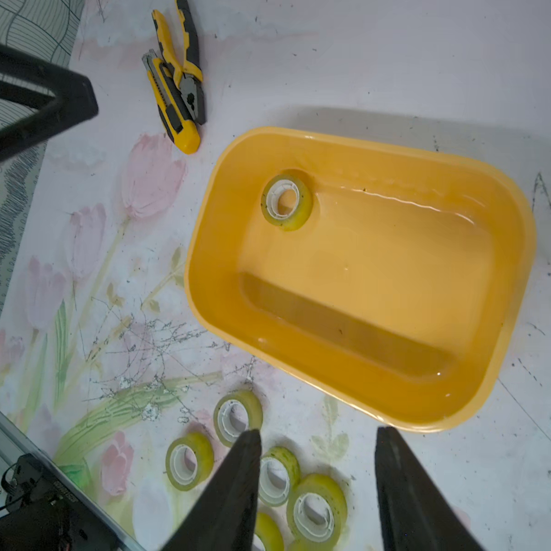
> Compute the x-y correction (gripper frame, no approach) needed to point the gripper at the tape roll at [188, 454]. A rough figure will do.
You'd move 13 cm left and 22 cm down.
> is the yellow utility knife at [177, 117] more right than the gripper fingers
no
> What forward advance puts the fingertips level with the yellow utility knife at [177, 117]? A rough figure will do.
33 cm.
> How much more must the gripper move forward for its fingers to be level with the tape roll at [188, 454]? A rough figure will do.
Roughly 15 cm.
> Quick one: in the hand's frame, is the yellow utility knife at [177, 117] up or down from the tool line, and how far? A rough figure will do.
Move 8 cm up.
